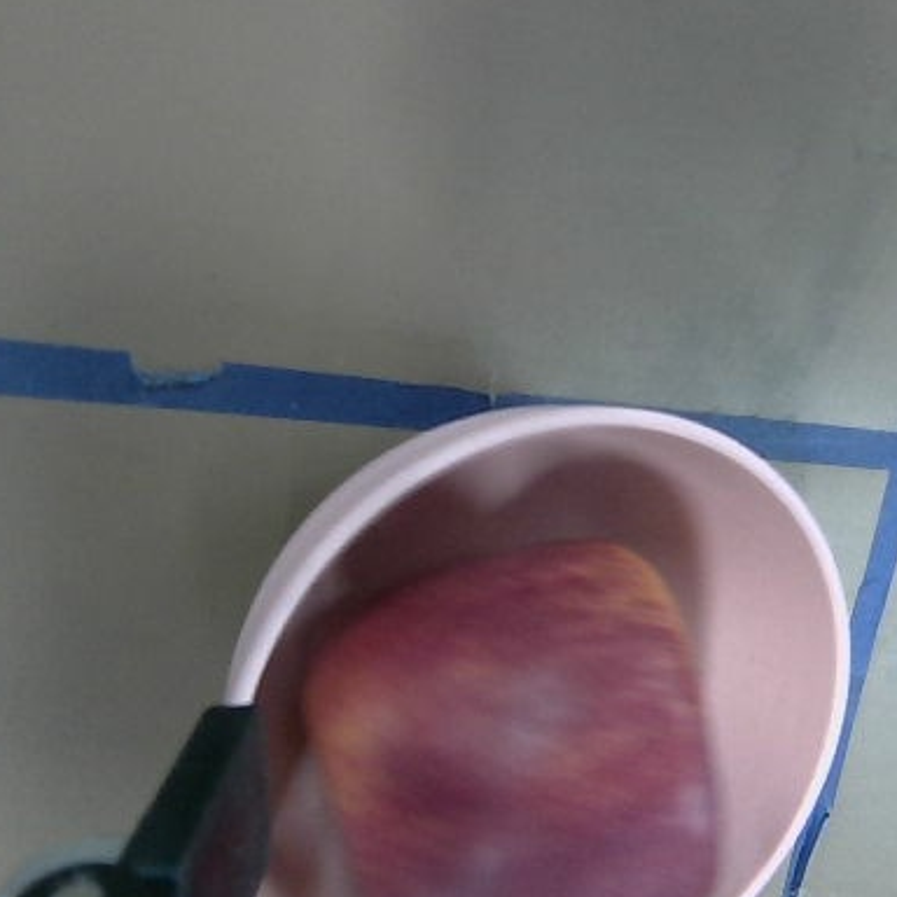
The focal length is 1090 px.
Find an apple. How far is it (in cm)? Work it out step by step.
Position in the image: (505, 729)
Endpoints: (335, 809), (700, 707)
Apparent span = √((700 - 335)² + (809 - 707)²) = 379 px
True span ≈ 6.5 cm
Distance from the camera = focal length × true span / apparent span = 1090 × 6.5 / 379 = 18.7 cm
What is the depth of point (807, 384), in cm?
25.7
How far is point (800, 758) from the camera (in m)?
0.21
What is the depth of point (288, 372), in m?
0.21
